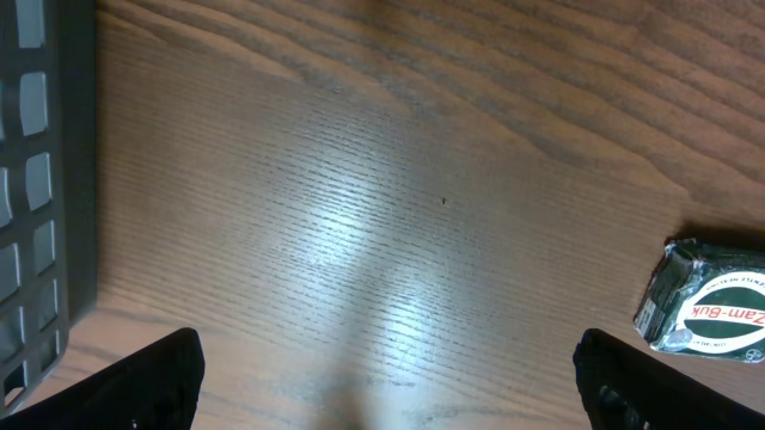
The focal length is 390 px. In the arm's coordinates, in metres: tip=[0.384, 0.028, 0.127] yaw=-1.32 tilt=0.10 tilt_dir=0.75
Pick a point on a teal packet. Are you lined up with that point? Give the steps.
Teal packet: pixel (699, 318)
Where the gripper would land: (396, 188)
Offset right in the image: about 0.174 m
Offset up in the image: about -0.063 m
Image right, in the arm's axes = (cos(yaw), sin(yaw)) = (cos(-1.32), sin(-1.32)) = (0.248, -0.969)
Image up, in the arm's axes = (-sin(yaw), cos(yaw)) = (0.969, 0.248)
Move = offset right * image right + offset up * image up = 0.174 * (0.248, -0.969) + (-0.063) * (0.969, 0.248) = (-0.018, -0.184) m
New position = tip + move = (0.384, 0.028) + (-0.018, -0.184) = (0.366, -0.156) m
Length of the move = sqrt((-0.018)^2 + (-0.184)^2) = 0.185 m
Lined up (within 0.02 m)? 0.185 >= 0.02, so no
